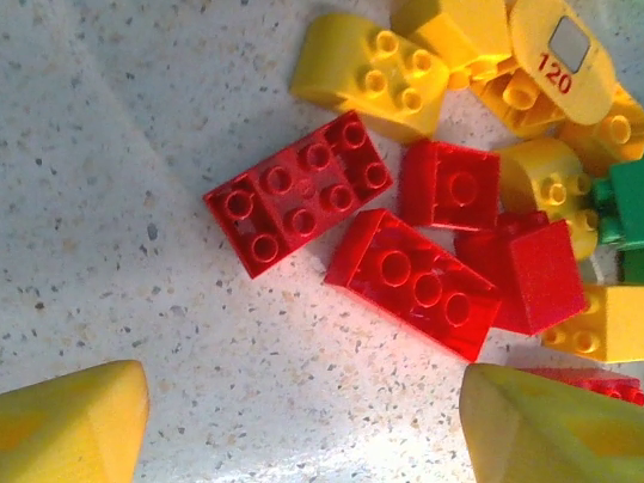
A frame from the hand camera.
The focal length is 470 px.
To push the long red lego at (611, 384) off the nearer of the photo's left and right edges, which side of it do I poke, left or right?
left
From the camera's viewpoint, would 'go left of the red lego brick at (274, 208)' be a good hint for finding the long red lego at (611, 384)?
no
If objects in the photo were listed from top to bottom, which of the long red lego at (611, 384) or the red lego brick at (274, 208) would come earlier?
the red lego brick
